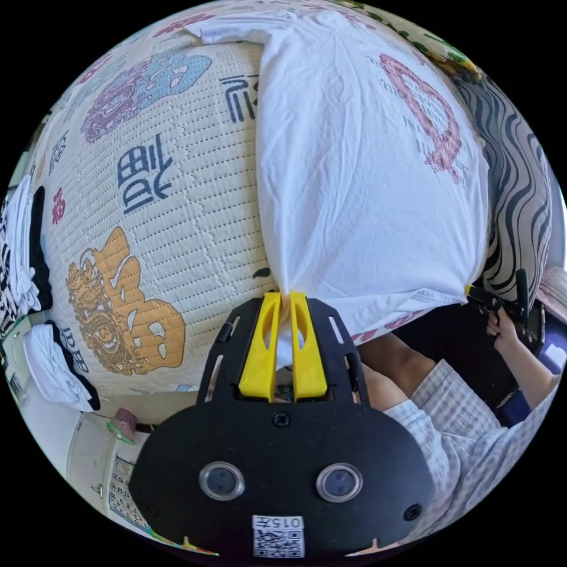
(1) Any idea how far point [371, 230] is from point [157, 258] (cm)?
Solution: 21.5 cm
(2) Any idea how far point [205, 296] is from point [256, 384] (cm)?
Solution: 11.7 cm
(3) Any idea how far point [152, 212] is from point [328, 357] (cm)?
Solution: 17.9 cm
